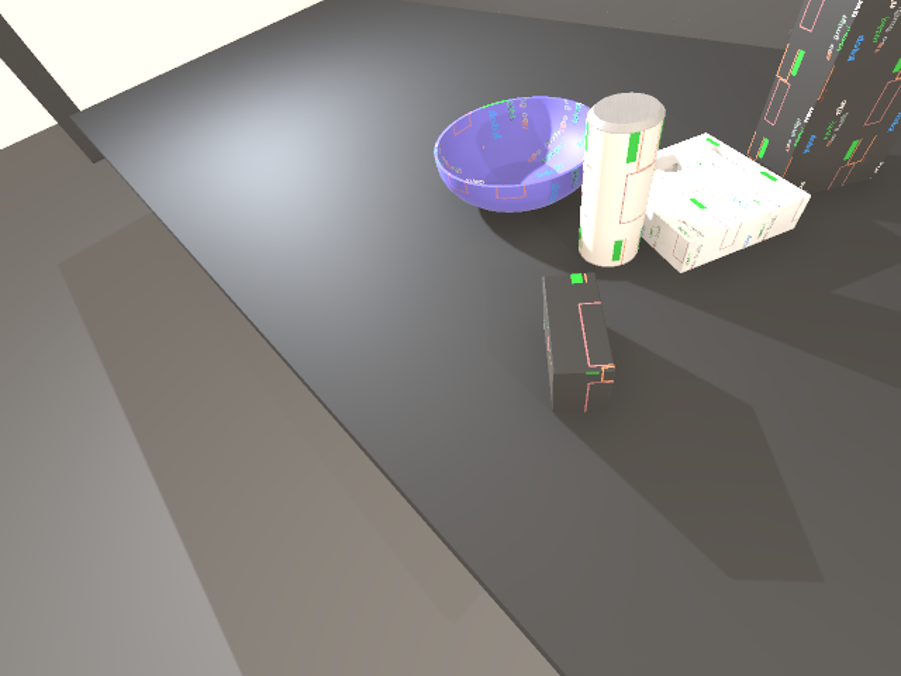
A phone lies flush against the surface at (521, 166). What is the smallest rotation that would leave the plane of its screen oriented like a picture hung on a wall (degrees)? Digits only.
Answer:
88
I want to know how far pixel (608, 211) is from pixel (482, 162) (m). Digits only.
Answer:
0.22
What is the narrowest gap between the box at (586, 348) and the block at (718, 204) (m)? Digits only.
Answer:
0.09
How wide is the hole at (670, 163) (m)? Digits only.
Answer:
0.03
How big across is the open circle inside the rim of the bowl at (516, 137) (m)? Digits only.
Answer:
0.17
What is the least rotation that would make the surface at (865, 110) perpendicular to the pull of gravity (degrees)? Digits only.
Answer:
90
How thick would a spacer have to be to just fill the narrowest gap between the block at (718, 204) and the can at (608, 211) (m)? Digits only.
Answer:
0.01
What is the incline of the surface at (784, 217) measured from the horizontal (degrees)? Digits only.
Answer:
90
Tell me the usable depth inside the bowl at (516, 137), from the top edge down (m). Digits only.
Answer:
0.06
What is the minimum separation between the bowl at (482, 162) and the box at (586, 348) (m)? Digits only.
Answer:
0.11
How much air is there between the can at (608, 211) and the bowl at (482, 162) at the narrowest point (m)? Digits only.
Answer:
0.03
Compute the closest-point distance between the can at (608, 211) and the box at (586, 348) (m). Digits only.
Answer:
0.06
